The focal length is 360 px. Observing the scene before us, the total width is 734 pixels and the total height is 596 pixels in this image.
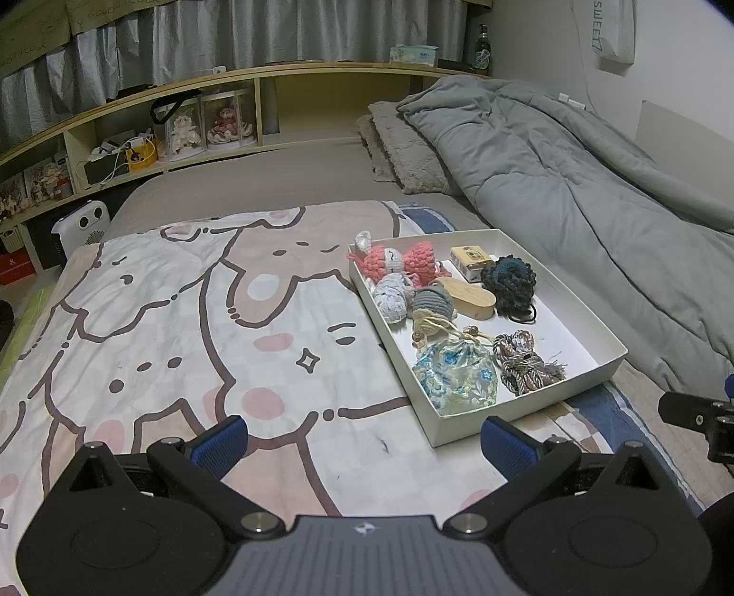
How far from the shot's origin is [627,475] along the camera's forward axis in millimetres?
69

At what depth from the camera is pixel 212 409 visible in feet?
1.032

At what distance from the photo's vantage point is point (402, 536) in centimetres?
5.3

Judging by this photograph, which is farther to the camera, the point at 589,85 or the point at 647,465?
the point at 589,85

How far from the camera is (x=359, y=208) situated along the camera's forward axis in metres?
0.685

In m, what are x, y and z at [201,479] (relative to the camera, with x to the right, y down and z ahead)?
(-0.039, 0.042, 0.069)

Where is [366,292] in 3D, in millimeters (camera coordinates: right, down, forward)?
(-1, -6, 426)

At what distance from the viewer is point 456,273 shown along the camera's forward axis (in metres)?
0.527

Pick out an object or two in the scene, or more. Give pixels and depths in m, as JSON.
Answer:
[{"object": "small yellow box", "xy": [469, 258], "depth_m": 0.522}, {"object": "fuzzy pillow", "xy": [403, 151], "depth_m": 0.872}, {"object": "rumpled grey duvet", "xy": [578, 179], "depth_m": 0.605}, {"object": "wooden shelf", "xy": [127, 147], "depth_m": 0.941}, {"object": "white heater", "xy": [80, 223], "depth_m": 0.828}, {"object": "floral drawstring pouch", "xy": [454, 379], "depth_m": 0.330}]

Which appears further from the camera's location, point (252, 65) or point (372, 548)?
point (252, 65)

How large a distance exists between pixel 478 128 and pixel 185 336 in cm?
78.4

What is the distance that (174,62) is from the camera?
981 mm

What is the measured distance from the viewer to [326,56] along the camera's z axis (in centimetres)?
115.4

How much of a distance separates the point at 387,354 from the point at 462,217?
48.2 cm

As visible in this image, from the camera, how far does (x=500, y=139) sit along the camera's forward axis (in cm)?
75.0

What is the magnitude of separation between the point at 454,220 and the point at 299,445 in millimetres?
598

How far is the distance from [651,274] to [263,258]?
60.4 centimetres

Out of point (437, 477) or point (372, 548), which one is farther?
point (437, 477)
